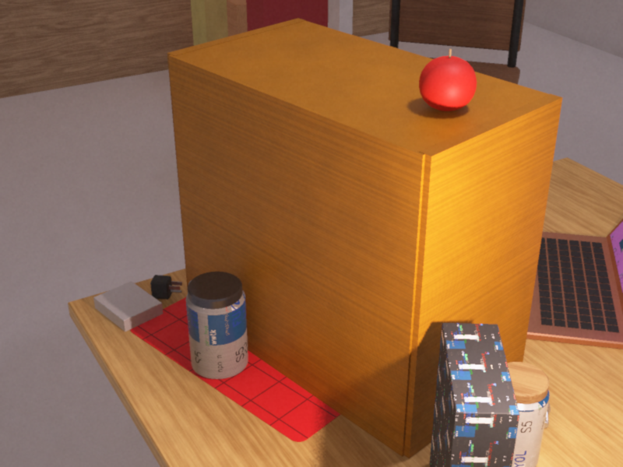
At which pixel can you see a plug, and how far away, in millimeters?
(163, 286), 1354 millimeters

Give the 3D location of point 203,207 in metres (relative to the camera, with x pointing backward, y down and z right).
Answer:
(-1.209, -0.036, -0.150)

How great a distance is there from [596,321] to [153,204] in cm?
191.4

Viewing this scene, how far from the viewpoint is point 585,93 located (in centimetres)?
385.0

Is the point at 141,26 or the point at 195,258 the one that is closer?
the point at 195,258

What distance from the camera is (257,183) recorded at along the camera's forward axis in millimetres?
1095

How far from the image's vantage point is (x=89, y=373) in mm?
2162

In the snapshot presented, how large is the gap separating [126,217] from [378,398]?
1939 mm

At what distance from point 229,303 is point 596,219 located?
78.5 cm

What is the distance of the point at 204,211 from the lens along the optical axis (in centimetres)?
121.2

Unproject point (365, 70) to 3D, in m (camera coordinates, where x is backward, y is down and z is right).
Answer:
(-1.090, -0.204, 0.068)

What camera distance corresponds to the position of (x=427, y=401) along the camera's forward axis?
3.432 ft

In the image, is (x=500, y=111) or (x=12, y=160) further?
(x=12, y=160)

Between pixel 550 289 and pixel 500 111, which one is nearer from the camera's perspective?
pixel 500 111

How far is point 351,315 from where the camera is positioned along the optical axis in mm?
1047

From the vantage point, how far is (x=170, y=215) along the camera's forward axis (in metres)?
2.873

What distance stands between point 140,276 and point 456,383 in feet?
5.898

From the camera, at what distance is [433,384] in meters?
1.041
